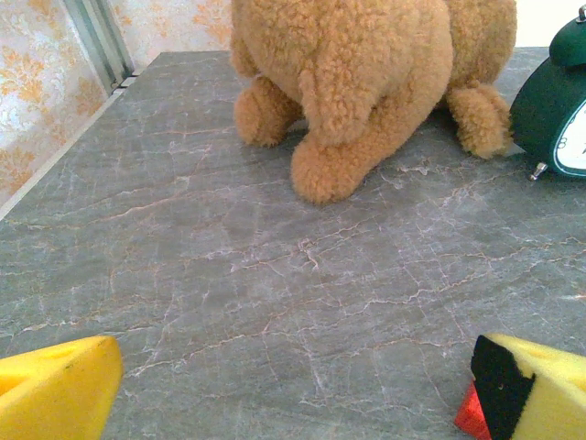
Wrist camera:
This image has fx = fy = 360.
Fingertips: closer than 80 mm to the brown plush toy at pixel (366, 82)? No.
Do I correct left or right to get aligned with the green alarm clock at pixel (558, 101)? Right.
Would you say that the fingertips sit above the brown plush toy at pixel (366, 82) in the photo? No.
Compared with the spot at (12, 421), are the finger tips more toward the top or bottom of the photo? Top.
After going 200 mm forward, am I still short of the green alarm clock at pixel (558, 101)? No.
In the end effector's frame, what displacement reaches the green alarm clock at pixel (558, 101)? Right: 154 mm / up: 44 mm / forward: 150 mm.
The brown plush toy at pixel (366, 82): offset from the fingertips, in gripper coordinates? Right: 37 mm / up: 55 mm / forward: 127 mm.
